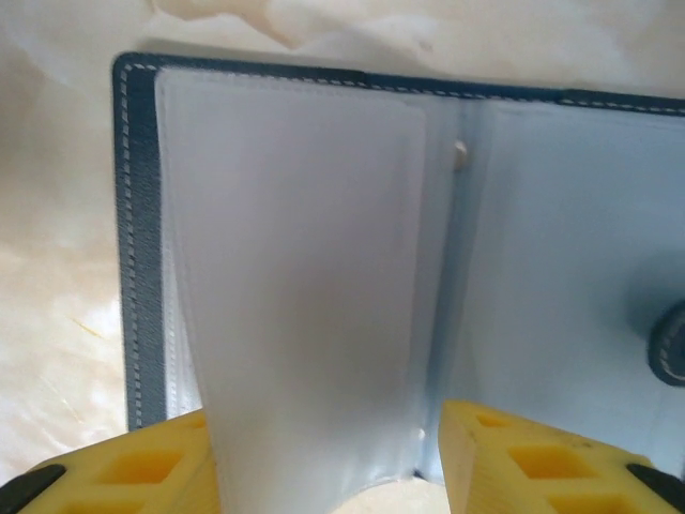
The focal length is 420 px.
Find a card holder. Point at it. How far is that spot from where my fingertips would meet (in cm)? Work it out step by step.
Where the fingertips would meet: at (345, 420), depth ≈ 9.3 cm
Card holder: at (348, 277), depth ≈ 10.0 cm
Forward = object depth - fingertip depth = 10.0 - 9.3 = 0.7 cm
Right of the fingertips ≈ 0.1 cm
Down from the fingertips ≈ -3.1 cm
Straight-line distance = √(forward² + right² + down²) = √(0.7² + 0.1² + (-3.1)²) = 3.2 cm
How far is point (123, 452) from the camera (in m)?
0.07
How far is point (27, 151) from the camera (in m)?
0.11
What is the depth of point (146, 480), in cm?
7.1
